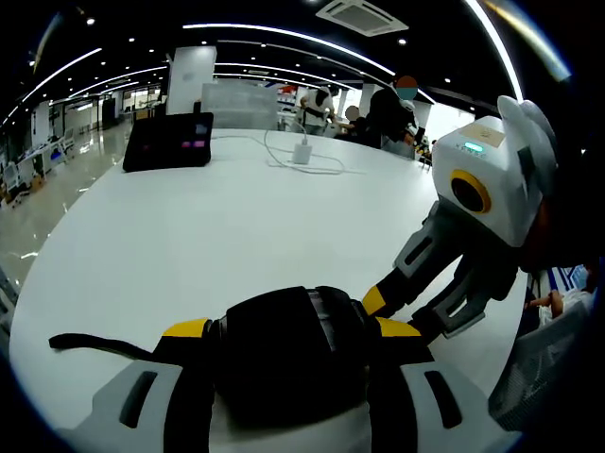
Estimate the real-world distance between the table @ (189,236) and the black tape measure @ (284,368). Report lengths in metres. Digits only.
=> 0.208
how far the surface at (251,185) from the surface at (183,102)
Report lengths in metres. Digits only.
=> 4.775
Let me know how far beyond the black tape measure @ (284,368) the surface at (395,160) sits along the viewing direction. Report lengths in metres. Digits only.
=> 0.976
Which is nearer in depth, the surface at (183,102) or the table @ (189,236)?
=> table @ (189,236)
